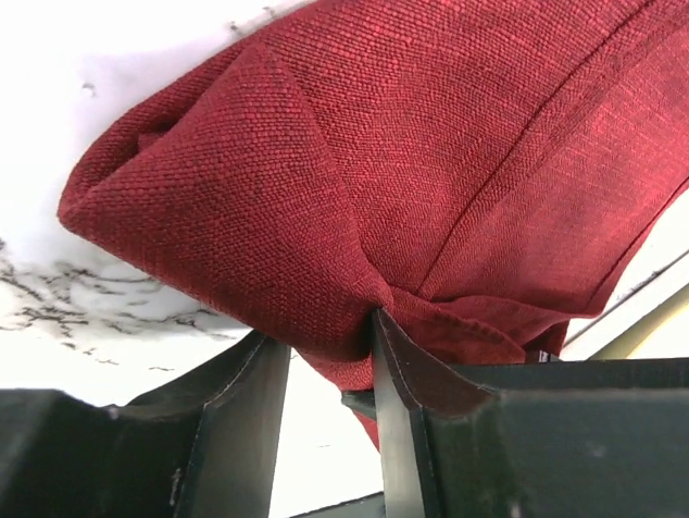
**Depth of the napkin near (323, 184) from the viewer? Round it. Spell it out.**
Ten centimetres

**What depth does the camera see point (552, 103) at? Round it. Spell it out.**
Thirteen centimetres

**How far from the camera would you say point (673, 128) is? Round it. Spell it out.**
Eighteen centimetres

**How far does the camera sit from point (107, 214)? Round it. Spell it out.**
Eight centimetres

**which of point (381, 359) and point (671, 238) does the camera see from farther away**
Point (671, 238)

**Tell me how far it is between the napkin near (323, 184) and point (552, 103). Round it. Spell it out.**
Eight centimetres

**So how far away from us is point (594, 24) in this picture? Round it. Spell it out.**
Twelve centimetres

